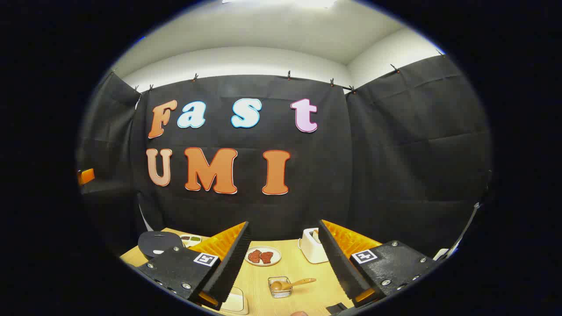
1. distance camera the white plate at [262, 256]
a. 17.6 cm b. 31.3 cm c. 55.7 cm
c. 55.7 cm
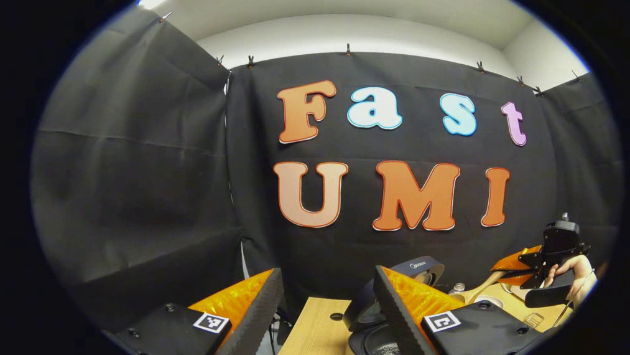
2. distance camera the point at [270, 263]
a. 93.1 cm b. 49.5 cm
a. 93.1 cm
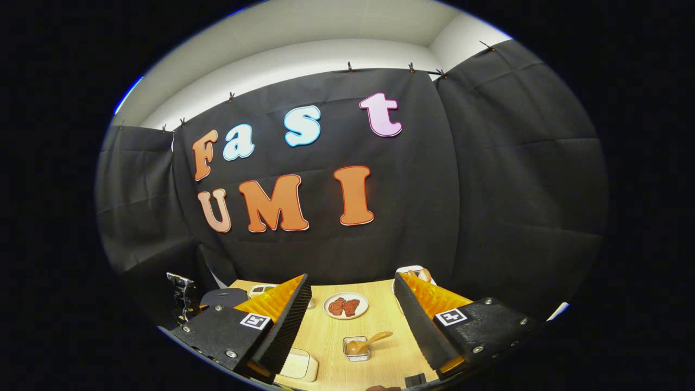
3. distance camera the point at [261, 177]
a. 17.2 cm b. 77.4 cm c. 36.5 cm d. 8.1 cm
b. 77.4 cm
